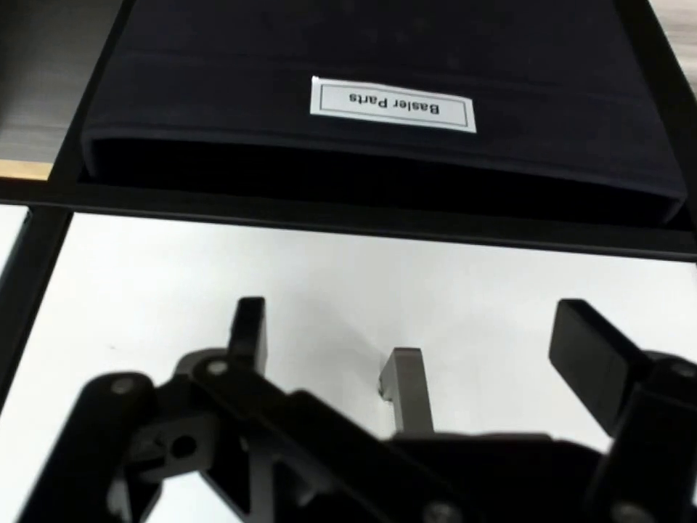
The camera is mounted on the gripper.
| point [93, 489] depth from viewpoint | 0.079 m. |
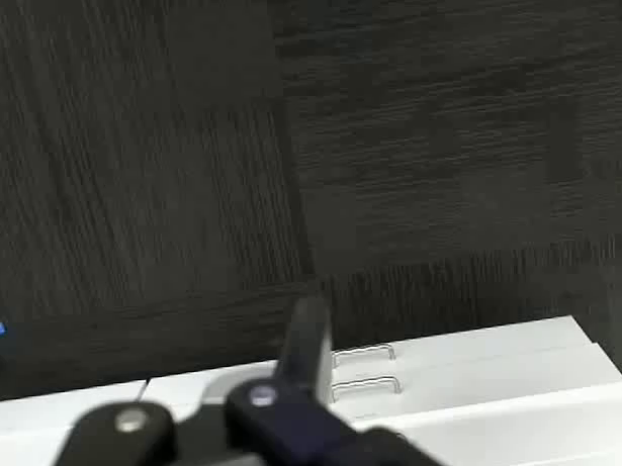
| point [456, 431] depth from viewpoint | 1.034 m. |
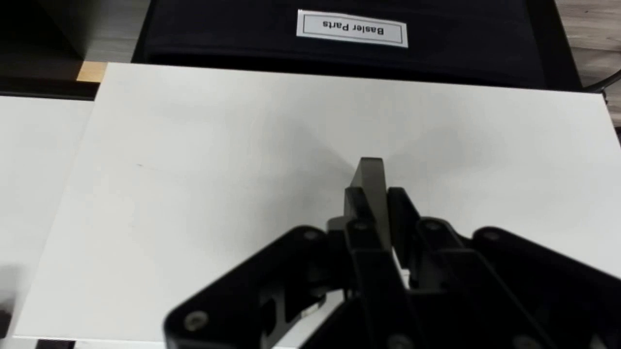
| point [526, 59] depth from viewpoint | 0.294 m. |
